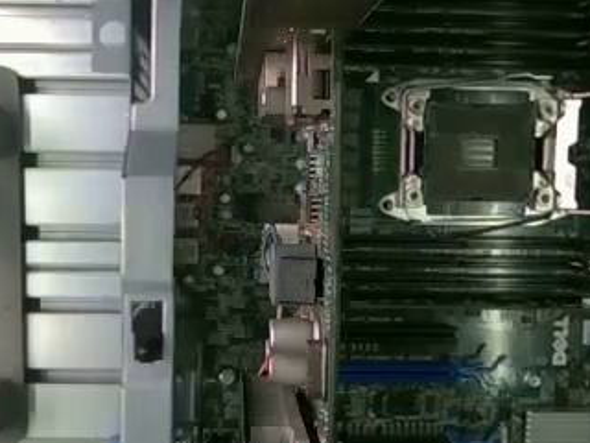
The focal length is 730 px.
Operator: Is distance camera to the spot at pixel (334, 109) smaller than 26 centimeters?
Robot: Yes.
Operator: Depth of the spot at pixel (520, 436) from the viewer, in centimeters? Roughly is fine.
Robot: 40 centimeters.
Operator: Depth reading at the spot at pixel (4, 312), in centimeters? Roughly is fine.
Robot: 38 centimeters.
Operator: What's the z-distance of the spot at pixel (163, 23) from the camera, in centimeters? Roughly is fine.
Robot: 24 centimeters.
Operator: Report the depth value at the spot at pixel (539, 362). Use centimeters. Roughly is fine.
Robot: 40 centimeters.
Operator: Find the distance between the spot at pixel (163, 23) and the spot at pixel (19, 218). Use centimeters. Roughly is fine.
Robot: 19 centimeters.
